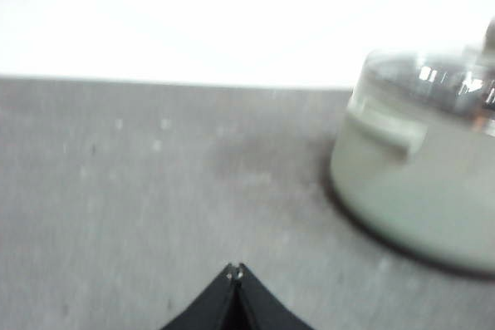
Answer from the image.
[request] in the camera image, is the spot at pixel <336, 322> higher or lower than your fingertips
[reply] The spot at pixel <336, 322> is lower in the camera image.
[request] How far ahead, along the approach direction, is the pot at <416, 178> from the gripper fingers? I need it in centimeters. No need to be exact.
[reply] 18 centimeters along the approach axis.
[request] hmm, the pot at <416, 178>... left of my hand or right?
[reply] I'm going with right.
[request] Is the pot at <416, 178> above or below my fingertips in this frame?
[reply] The pot at <416, 178> appears above the fingertips in the frame.
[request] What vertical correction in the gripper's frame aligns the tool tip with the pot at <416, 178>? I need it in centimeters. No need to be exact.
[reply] Move 2 centimeters down.
